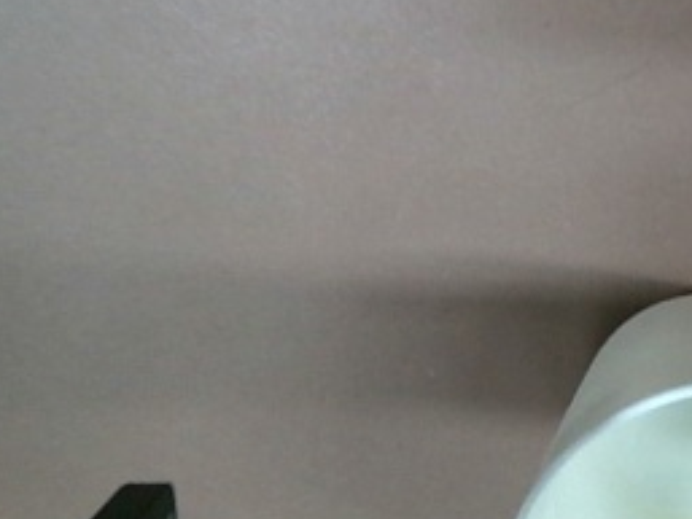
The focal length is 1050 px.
| distance the surface at (442, 98) to the surface at (690, 36) | 58 mm. |
| the surface at (259, 488) camera distance | 273 mm. |
| sensor-to-surface at (170, 313) distance | 267 mm. |
| range to the surface at (144, 264) | 266 mm. |
| camera-to-surface at (259, 326) distance | 262 mm. |
| sensor-to-surface at (442, 98) distance | 237 mm. |
| d(the surface at (170, 313), the surface at (144, 264)) | 13 mm. |
